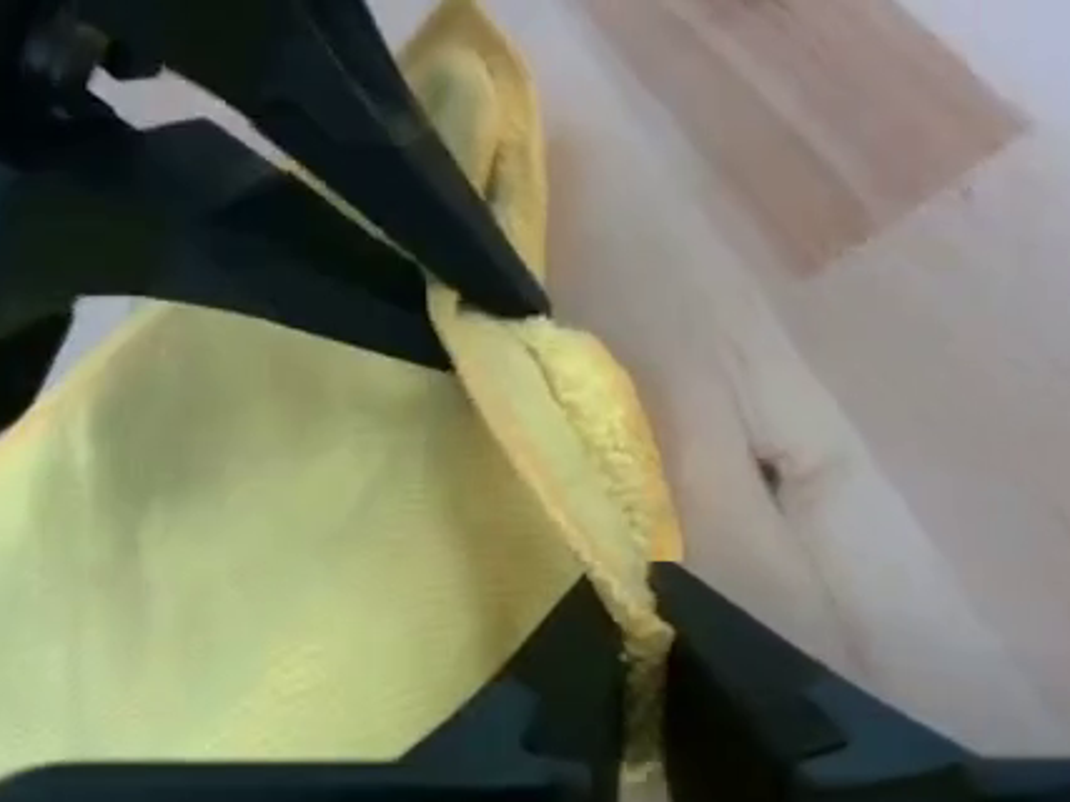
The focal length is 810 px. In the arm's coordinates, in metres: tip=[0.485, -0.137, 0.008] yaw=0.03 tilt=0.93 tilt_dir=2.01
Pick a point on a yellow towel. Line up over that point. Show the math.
Yellow towel: at (276, 527)
Going straight down, the gripper lands at: (648, 613)
Offset right in the image ≈ -0.072 m
Offset up in the image ≈ 0.026 m
Image right, in the arm's axes = (cos(yaw), sin(yaw)) = (cos(0.03), sin(0.03)) = (1.000, 0.030)
Image up, in the arm's axes = (-sin(yaw), cos(yaw)) = (-0.030, 1.000)
Move = offset right × image right + offset up × image up = -0.072 × (1.000, 0.030) + 0.026 × (-0.030, 1.000) = (-0.073, 0.024) m
Goal = tip + move = (0.485, -0.137) + (-0.073, 0.024) = (0.412, -0.113) m
Distance to move = √((-0.073)² + 0.024²) = 0.077 m
Already lined up (within 0.02 m)? 0.077 ≥ 0.02, so no
